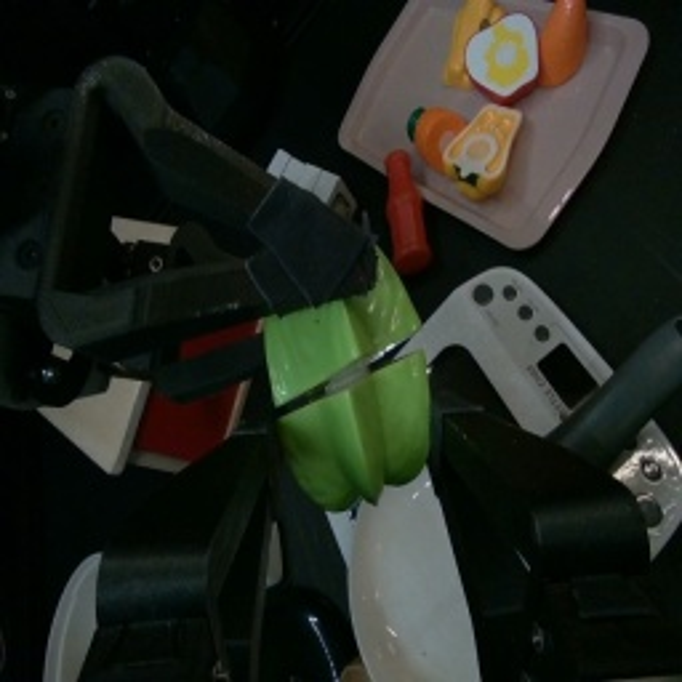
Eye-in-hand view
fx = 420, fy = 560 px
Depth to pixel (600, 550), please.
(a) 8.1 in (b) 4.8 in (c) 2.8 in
c
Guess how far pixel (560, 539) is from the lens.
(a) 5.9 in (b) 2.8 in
b
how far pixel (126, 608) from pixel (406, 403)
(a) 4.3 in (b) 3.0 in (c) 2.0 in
b
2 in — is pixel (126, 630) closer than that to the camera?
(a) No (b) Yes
a
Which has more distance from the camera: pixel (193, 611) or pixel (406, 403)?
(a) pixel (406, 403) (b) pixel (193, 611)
a
